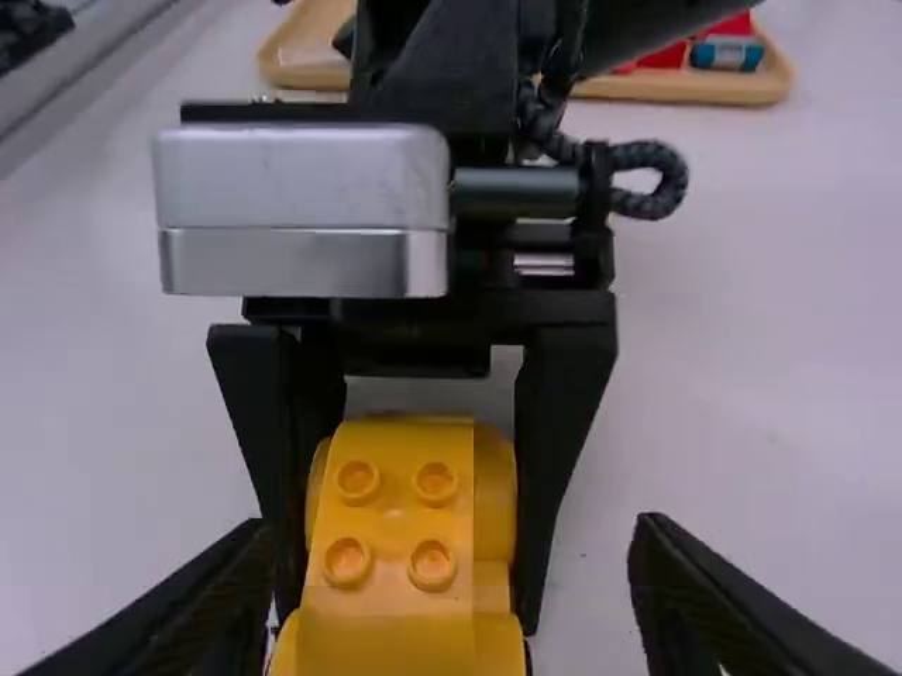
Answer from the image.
Operator: Are the gripper fingertips closer than 1.8 in to the yellow curved plastic block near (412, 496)? Return a boolean.
Robot: True
